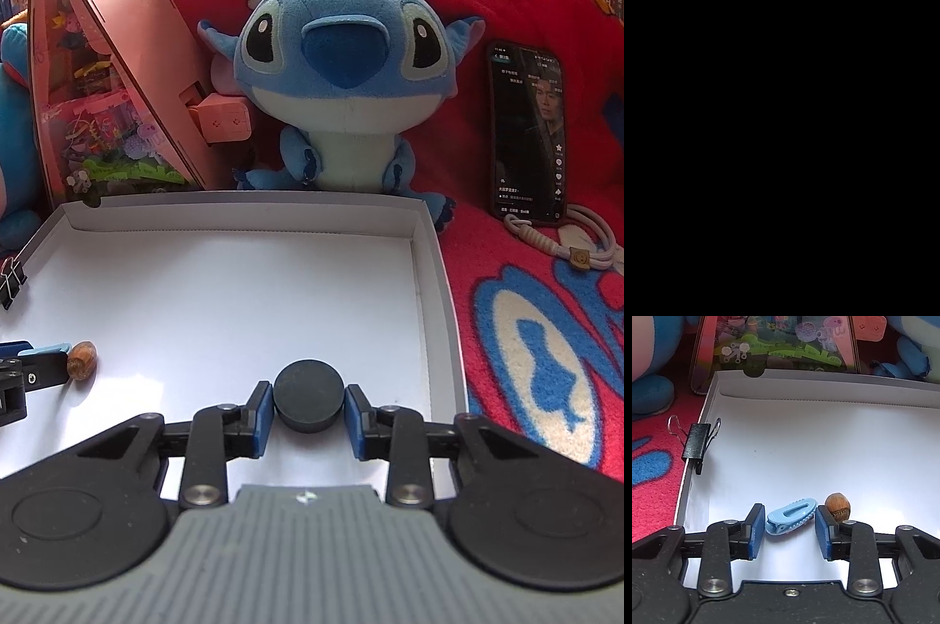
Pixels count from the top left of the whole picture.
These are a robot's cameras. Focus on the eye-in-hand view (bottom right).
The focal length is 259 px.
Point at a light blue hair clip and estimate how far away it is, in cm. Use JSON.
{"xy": [789, 520], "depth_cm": 15.9}
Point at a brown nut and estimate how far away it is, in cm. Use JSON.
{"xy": [837, 506], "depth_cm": 16.5}
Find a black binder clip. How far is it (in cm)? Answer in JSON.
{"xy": [696, 443], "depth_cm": 16.8}
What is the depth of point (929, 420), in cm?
25.7
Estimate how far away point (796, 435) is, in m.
0.226
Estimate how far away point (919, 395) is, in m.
0.258
